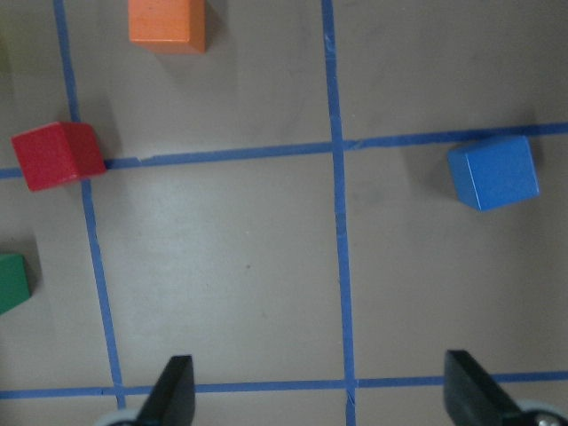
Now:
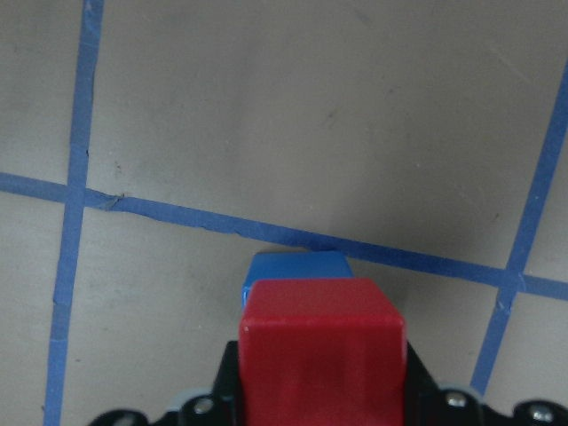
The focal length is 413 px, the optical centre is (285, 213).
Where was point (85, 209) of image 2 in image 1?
[344, 152]
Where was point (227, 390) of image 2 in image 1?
on the gripper
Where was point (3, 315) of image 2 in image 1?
[306, 229]
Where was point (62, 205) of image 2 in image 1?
[331, 153]
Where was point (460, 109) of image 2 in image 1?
[549, 32]
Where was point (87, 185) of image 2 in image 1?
[343, 138]
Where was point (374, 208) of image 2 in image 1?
[512, 104]
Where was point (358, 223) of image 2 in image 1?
[505, 115]
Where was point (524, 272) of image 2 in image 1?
out of view
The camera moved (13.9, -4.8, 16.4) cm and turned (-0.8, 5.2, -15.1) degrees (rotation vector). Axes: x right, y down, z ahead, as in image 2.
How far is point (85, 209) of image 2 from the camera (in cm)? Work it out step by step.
Same point in image 1: (344, 152)
Lens distortion: small
With the camera's turn undone = (344, 152) rotated by (0.8, -5.2, 15.1) degrees = (321, 159)
Parallax in x = 321 − 85 = 236 px
Pixels from centre = 321 − 285 = 36 px
Depth = (focal length × move right − pixels from centre × move ahead) ÷ parallax = (413 × 13.9 − 36 × 16.4) ÷ 236 = (5740.7 − 590.4) ÷ 236 = 5150.3 ÷ 236 = 21.8 cm
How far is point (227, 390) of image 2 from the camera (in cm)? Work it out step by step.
Same point in image 1: it moves with the camera, so can't triangulate
Estimated depth ≈ 12.0 cm
